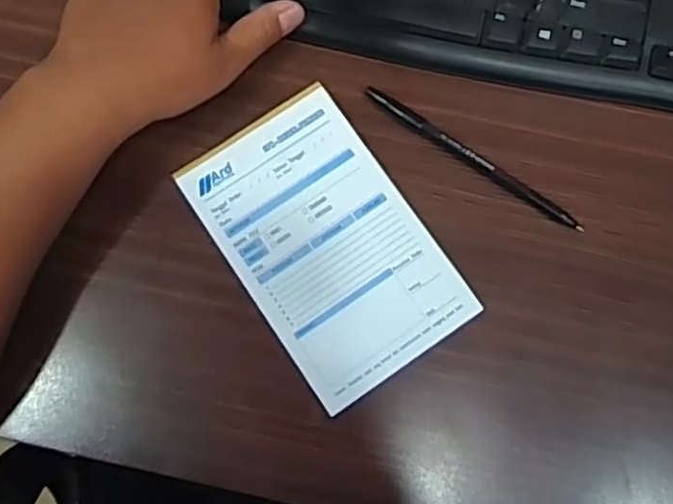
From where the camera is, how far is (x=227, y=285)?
39.9 centimetres

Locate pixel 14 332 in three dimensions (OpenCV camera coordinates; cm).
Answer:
(-18.5, 4.6, 37.8)

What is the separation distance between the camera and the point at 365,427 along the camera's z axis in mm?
381

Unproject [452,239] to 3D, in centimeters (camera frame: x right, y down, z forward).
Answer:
(6.9, -0.8, 39.9)

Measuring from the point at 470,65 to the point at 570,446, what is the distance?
23.3 centimetres

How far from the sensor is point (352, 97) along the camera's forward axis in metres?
0.404

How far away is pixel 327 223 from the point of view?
0.390 meters

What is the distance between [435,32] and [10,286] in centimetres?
28.3

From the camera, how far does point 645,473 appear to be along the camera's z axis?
38.4 cm

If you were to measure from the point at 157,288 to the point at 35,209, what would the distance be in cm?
8.8

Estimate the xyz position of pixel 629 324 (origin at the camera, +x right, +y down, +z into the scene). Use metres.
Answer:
(0.172, 0.042, 0.393)

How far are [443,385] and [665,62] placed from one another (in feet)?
0.767

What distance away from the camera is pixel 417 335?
0.380 m

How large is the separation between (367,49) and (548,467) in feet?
0.888

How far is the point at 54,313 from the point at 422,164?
235 millimetres

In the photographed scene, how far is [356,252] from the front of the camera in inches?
15.28

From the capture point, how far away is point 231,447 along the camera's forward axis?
377 millimetres

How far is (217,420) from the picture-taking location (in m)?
0.381
